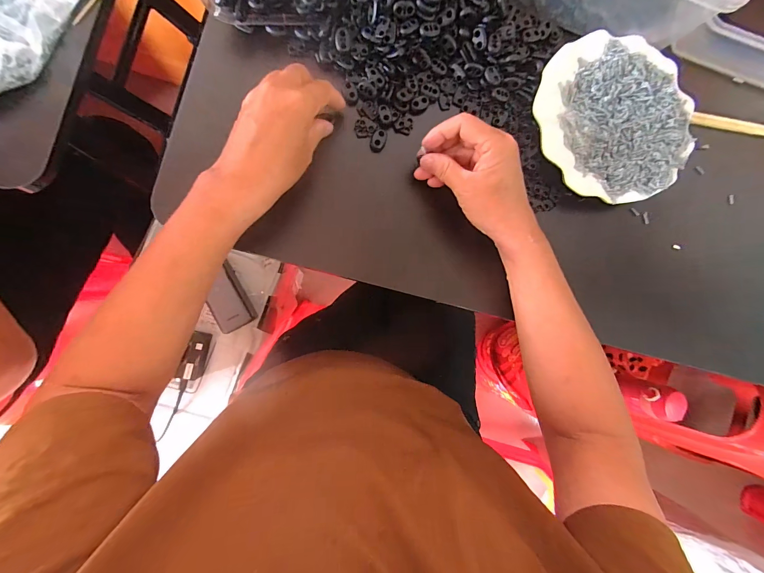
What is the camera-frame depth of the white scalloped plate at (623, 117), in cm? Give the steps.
Edges: (604, 29), (605, 203)
Actual size across the view ≈ 19.0 cm
Size in pixels = √((605 − 604)² + (203 − 29)²) = 174 px
Focal length ≈ 340 px
Distance from the camera = focal length × actual size / size in pixels = 340 × 19.0 / 174 = 37.1 cm
